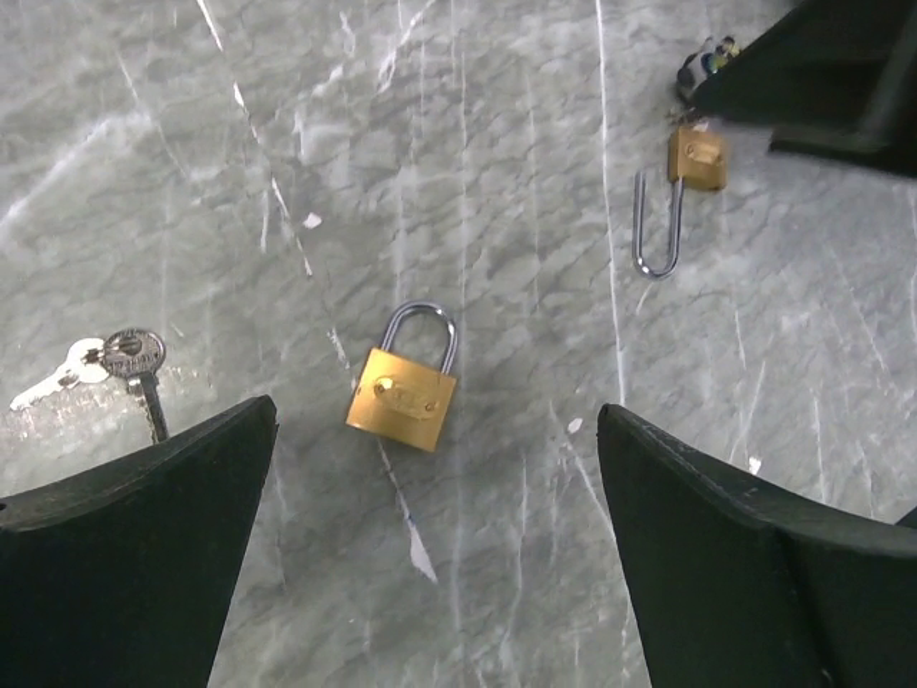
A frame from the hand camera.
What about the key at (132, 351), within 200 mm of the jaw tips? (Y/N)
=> Y.
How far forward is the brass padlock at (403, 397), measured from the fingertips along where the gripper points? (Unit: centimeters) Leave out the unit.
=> 4.1
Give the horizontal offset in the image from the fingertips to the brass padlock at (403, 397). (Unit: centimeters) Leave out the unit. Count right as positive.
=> -1.5
